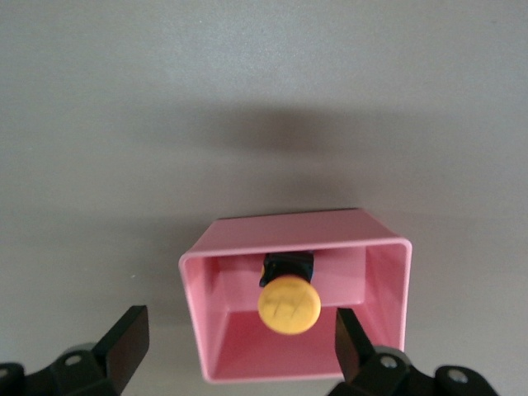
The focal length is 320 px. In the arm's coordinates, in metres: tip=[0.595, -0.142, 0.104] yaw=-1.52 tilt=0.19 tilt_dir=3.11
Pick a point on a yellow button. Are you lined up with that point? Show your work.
Yellow button: at (288, 304)
Where the gripper would land: (253, 231)
Error right in the picture ≈ 0.024 m
Error up in the picture ≈ -0.014 m
Picture right, in the arm's axes = (cos(yaw), sin(yaw)) = (cos(-1.52), sin(-1.52)) = (0.051, -0.999)
Picture up, in the arm's axes = (-sin(yaw), cos(yaw)) = (0.999, 0.051)
Move = error right · picture right + error up · picture up = 0.024 · (0.051, -0.999) + (-0.014) · (0.999, 0.051) = (-0.013, -0.025) m
New position = tip + move = (0.595, -0.142) + (-0.013, -0.025) = (0.582, -0.167) m
Distance to move = √((-0.013)² + (-0.025)²) = 0.028 m
Lined up (within 0.02 m)? 0.028 ≥ 0.02, so no
